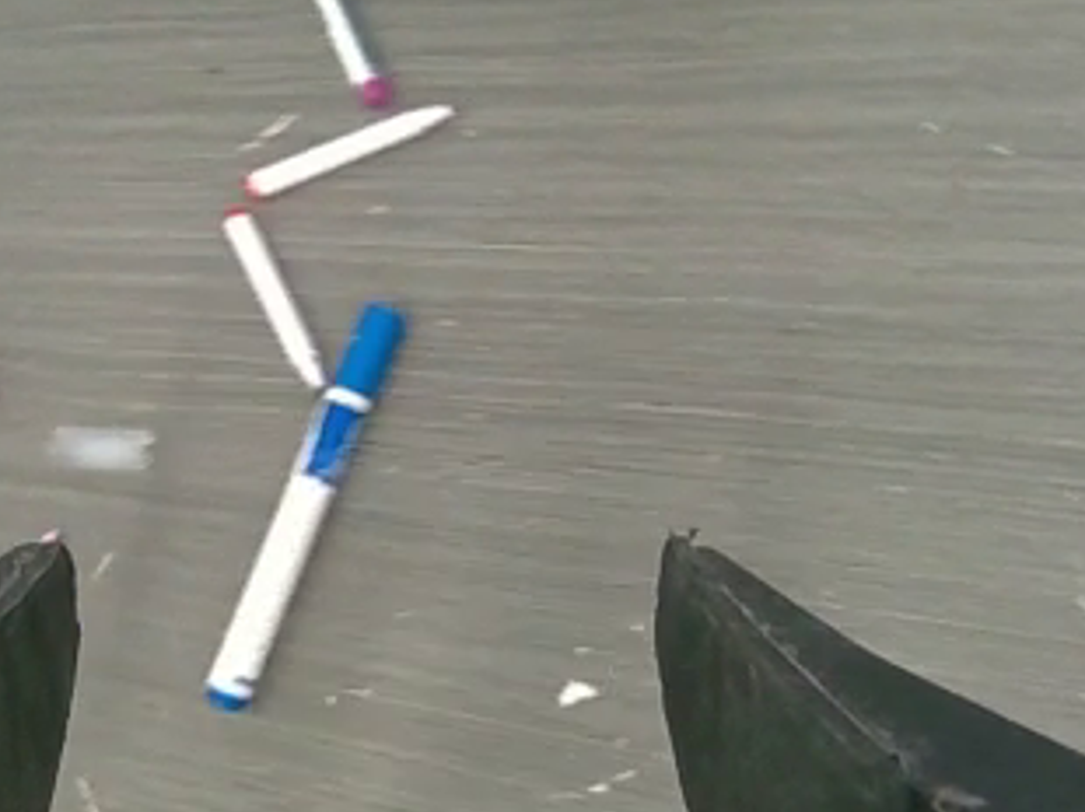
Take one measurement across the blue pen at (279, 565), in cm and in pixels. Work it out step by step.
Real span: about 14.5 cm
Endpoints: (219, 709), (388, 305)
Span in the image = sqrt((388 - 219)^2 + (709 - 305)^2) = 438 px
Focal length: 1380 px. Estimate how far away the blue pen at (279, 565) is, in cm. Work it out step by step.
Depth = focal length * real span / span in the image = 1380 * 14.5 / 438 = 45.7 cm
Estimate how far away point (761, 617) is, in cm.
11.6
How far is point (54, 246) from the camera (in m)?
0.556
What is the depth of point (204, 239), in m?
0.523
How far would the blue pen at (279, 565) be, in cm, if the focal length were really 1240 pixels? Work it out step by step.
Depth = focal length * real span / span in the image = 1240 * 14.5 / 438 = 41.1 cm
